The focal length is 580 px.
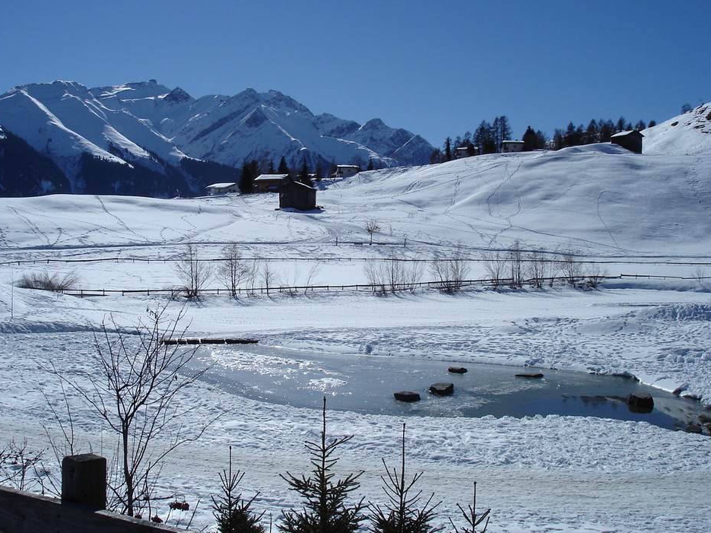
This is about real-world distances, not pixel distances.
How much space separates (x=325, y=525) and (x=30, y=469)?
7.04 metres

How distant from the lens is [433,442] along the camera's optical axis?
47.1 ft

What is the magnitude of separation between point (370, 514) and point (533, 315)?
2775cm

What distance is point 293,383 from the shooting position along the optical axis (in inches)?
818

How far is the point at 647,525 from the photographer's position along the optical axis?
960 centimetres

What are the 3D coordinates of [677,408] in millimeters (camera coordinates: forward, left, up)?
(19314, -10563, -4673)

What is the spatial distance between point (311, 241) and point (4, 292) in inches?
1476

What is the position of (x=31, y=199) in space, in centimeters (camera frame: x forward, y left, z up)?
(7694, 4305, 889)

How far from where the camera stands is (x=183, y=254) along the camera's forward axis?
5556cm

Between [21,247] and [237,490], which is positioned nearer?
[237,490]

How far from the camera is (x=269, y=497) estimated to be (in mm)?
9918

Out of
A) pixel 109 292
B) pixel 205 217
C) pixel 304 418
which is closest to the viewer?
pixel 304 418

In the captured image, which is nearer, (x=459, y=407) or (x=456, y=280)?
(x=459, y=407)

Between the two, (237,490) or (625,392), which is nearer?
(237,490)

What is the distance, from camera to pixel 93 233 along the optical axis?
6310cm

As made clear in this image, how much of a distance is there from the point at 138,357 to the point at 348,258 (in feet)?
117

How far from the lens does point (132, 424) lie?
1478cm

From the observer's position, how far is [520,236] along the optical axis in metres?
68.7

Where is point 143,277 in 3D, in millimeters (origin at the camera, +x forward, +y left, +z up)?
(45479, 16631, -898)

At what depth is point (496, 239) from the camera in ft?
221

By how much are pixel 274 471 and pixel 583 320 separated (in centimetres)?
2441

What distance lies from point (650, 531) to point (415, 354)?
16883mm

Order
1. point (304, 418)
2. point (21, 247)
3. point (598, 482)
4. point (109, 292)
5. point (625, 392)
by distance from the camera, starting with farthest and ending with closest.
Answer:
point (21, 247)
point (109, 292)
point (625, 392)
point (304, 418)
point (598, 482)
